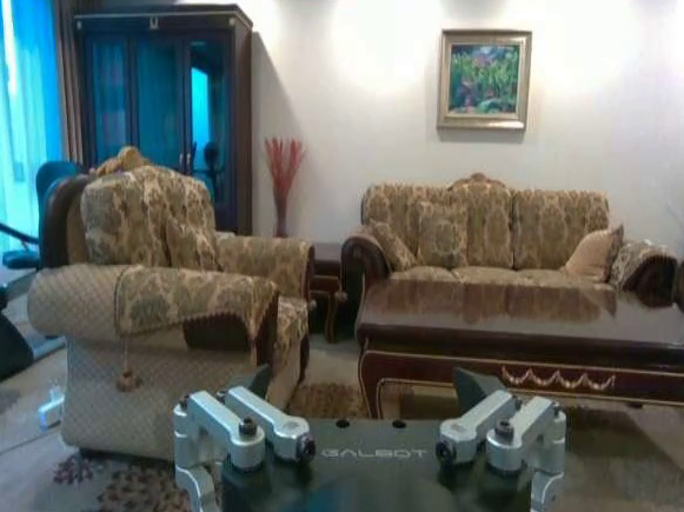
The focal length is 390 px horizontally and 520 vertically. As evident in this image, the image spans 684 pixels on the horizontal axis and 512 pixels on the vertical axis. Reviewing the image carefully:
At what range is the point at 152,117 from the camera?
3.476 metres

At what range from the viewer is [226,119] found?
340.4 cm

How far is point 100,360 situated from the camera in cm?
163.1

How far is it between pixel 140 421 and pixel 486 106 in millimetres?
3220

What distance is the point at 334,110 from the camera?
3590 millimetres

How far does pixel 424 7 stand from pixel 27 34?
342.4cm

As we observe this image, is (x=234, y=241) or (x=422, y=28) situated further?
(x=422, y=28)

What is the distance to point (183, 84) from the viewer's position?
3378mm

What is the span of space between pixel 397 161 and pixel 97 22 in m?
2.852

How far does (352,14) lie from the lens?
3486mm

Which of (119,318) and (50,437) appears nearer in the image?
(119,318)

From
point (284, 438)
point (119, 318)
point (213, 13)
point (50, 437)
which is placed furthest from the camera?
point (213, 13)

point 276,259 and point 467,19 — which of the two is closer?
point 276,259

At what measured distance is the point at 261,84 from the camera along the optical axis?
143.44 inches

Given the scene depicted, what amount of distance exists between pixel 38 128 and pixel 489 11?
4101 mm

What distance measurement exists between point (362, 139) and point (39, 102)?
2.894 metres

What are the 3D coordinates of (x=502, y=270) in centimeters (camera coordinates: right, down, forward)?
(130.7, 8.3, 308.9)

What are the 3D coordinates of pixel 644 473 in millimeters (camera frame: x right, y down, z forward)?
(1369, 740, 1712)

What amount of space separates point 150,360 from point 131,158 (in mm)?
824

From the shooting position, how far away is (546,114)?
3.371 m

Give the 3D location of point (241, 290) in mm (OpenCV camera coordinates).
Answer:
(-376, 95, 1439)

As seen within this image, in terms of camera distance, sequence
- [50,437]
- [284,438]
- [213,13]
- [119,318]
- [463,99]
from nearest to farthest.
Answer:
[284,438] → [119,318] → [50,437] → [213,13] → [463,99]

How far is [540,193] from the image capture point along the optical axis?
320.0 centimetres
